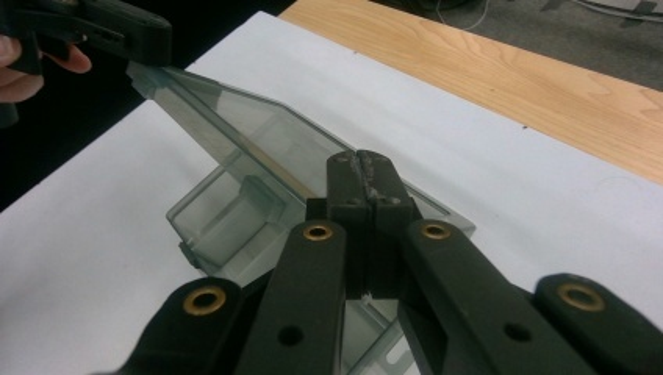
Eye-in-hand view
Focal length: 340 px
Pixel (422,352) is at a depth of 7.2 centimetres.
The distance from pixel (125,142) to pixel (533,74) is 46.7 centimetres.
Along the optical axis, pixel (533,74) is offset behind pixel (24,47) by 14.6 centimetres.
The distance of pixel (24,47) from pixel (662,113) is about 44.1 centimetres.
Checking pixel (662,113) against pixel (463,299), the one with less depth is pixel (463,299).
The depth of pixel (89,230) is 36.2 centimetres.
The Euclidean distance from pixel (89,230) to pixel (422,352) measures 40.2 centimetres.
